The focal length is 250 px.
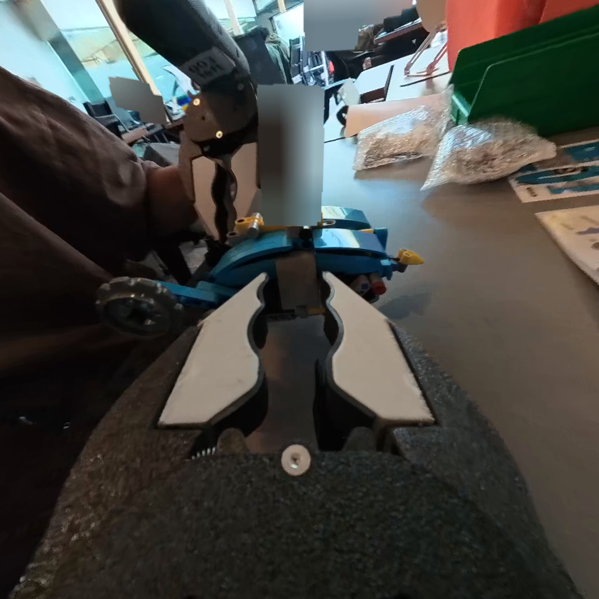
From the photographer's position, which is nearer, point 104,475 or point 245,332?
point 104,475

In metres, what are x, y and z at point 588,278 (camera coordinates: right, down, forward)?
(0.223, -0.016, 0.194)

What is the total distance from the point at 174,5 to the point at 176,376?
21.4cm

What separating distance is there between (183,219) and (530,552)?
0.432m

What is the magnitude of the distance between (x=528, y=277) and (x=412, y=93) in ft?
2.681

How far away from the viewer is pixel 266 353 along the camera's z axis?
0.758ft

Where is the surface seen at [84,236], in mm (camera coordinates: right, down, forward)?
(-260, -77, 304)

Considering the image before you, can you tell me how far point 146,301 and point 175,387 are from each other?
0.081 meters

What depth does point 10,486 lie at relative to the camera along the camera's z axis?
184mm

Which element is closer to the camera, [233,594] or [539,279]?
[233,594]

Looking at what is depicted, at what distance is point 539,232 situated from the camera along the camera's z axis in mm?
240

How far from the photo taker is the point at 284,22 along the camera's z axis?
13.997 ft

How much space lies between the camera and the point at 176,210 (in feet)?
1.218

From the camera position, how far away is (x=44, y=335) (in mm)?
247

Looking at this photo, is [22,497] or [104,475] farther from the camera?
[22,497]

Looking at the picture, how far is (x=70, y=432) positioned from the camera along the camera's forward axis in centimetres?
20.3

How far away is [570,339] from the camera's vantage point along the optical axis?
168mm
